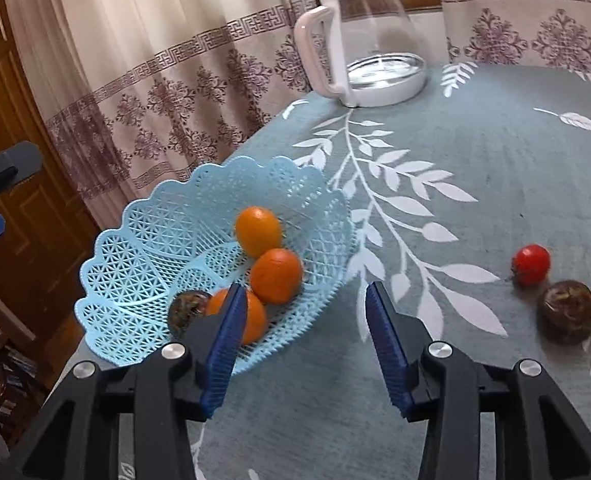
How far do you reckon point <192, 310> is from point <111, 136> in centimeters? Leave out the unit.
113.3

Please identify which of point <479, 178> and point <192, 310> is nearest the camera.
point <192, 310>

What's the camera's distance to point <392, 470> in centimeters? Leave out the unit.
12.3

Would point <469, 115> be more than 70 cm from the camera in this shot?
nope

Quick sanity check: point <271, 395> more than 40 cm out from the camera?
nope

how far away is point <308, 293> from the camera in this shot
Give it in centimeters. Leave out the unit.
21.0

